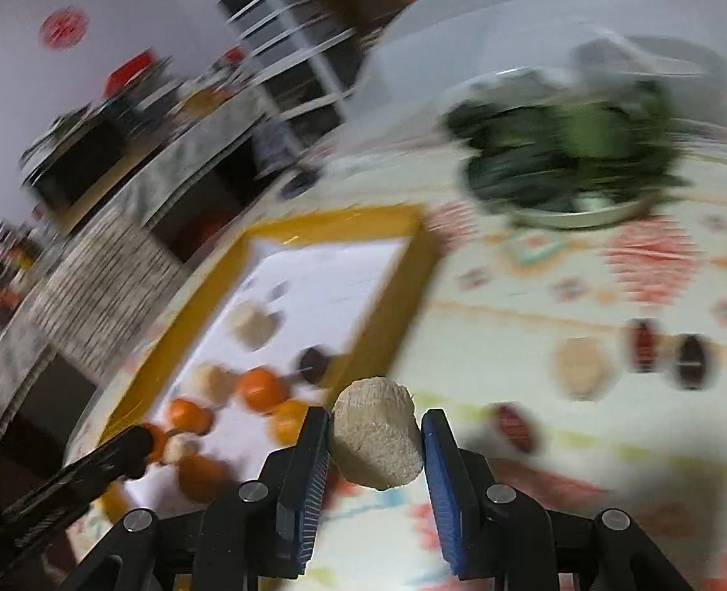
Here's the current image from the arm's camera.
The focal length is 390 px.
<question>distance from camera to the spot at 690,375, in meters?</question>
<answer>0.138 meters</answer>
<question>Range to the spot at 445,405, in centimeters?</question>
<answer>21.5 centimeters</answer>
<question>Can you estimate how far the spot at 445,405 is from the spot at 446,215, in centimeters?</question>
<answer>19.1 centimeters</answer>
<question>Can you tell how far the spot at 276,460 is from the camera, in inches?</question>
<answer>3.5 inches</answer>
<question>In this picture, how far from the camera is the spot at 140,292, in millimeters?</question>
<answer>938 millimeters</answer>
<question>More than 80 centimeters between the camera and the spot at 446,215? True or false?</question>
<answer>false</answer>
